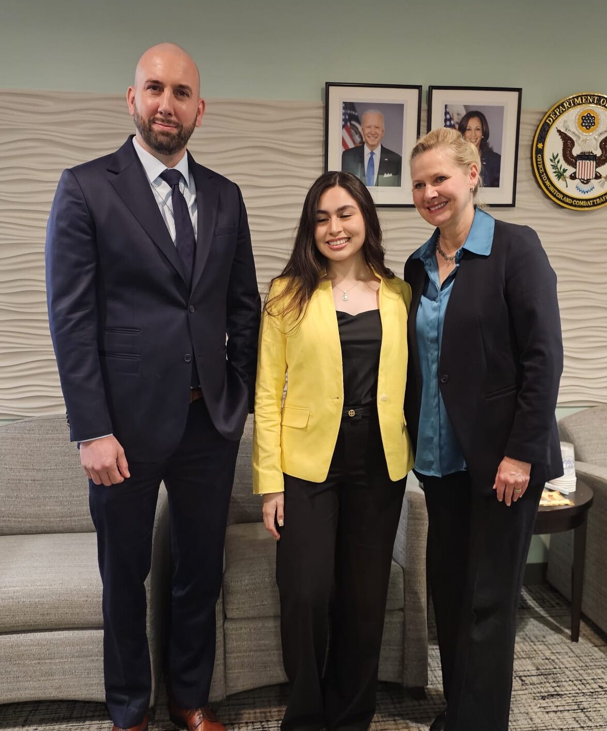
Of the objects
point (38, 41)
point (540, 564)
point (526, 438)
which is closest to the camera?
point (526, 438)

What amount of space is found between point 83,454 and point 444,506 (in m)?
0.99

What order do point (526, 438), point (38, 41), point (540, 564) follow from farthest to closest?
point (540, 564) → point (38, 41) → point (526, 438)

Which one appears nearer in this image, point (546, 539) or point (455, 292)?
point (455, 292)

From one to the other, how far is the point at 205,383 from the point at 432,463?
2.16ft

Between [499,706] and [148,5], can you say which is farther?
[148,5]

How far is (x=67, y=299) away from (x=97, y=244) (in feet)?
0.53

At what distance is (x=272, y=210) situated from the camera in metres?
2.65

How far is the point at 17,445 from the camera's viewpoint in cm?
241

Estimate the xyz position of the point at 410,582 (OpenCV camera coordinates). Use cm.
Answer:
(35, 71, 203)

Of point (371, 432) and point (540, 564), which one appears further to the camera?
point (540, 564)

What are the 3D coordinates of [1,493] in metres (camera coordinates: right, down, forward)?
(-1.15, 0.49, 2.34)

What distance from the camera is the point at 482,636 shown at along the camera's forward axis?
168 centimetres

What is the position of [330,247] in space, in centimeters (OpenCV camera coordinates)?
(8, -33, 171)

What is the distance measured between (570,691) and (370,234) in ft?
5.53

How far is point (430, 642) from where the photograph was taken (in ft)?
7.98

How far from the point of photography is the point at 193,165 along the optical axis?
5.76 ft

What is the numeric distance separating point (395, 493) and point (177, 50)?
1.33 meters

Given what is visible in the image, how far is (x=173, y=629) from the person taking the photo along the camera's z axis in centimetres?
190

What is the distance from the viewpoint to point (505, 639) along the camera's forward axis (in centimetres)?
168

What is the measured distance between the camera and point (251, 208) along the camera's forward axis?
104 inches

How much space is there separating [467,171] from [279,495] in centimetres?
101

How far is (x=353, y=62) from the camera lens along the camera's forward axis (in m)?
2.61
